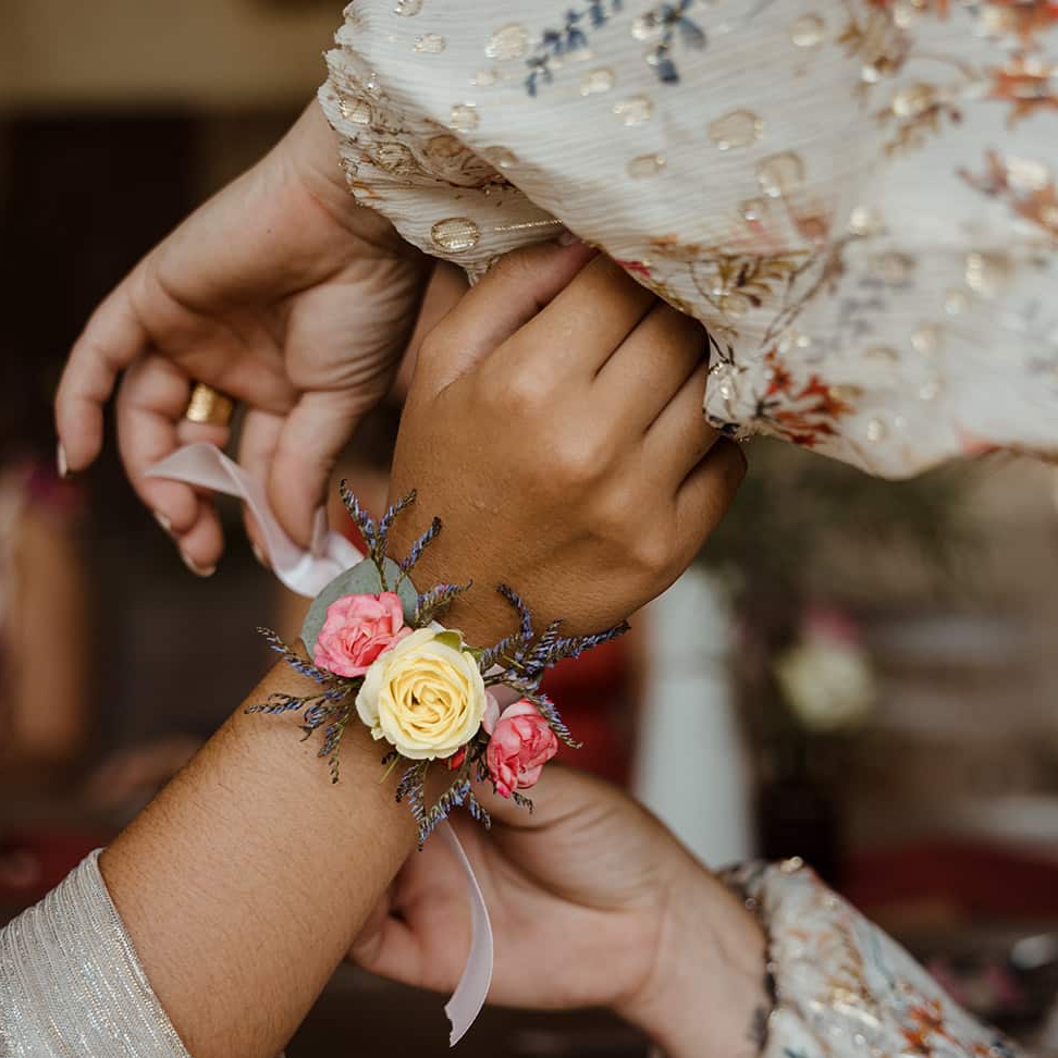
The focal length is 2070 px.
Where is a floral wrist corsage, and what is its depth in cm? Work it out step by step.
Location: (426, 681)
Edge pixels: (315, 601), (541, 765)
Apparent size = √((541 - 315)² + (765 - 601)²) = 279 px
Real size ≈ 7.5 cm
Distance = focal length × real size / apparent size = 2070 × 7.5 / 279 = 55.6 cm
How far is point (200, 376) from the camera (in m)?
0.681
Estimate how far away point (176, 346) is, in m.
0.669
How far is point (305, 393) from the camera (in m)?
0.669
